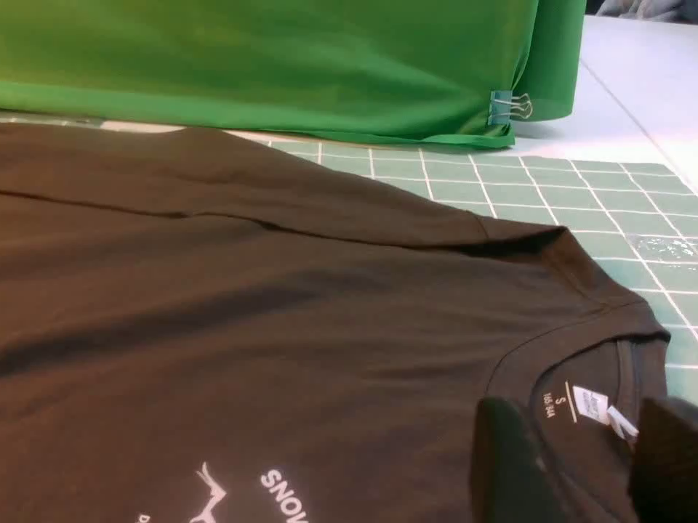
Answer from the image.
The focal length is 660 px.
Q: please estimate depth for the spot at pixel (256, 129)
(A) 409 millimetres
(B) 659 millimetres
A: B
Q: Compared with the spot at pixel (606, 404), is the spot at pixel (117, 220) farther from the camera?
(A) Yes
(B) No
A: A
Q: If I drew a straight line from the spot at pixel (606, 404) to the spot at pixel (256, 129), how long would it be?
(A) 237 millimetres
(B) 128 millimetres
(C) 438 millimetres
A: C
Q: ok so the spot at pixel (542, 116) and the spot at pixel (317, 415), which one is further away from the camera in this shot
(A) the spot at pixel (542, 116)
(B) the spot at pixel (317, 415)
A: A
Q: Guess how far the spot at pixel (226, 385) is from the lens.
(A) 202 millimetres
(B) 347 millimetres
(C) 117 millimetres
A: B
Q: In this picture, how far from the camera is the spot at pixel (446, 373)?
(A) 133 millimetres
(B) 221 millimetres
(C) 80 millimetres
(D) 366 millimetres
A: D
